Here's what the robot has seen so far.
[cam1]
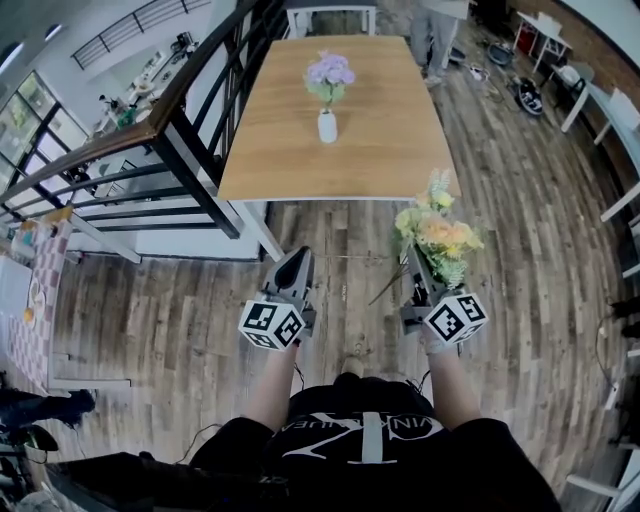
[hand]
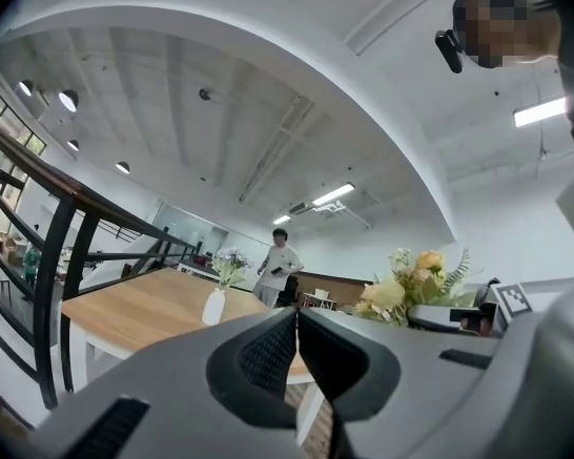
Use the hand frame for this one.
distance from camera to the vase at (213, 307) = 0.47 m
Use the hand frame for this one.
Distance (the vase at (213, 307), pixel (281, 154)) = 3.35 m
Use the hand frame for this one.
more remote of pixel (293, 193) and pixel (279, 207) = pixel (279, 207)
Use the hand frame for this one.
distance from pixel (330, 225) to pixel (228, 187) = 3.97 m
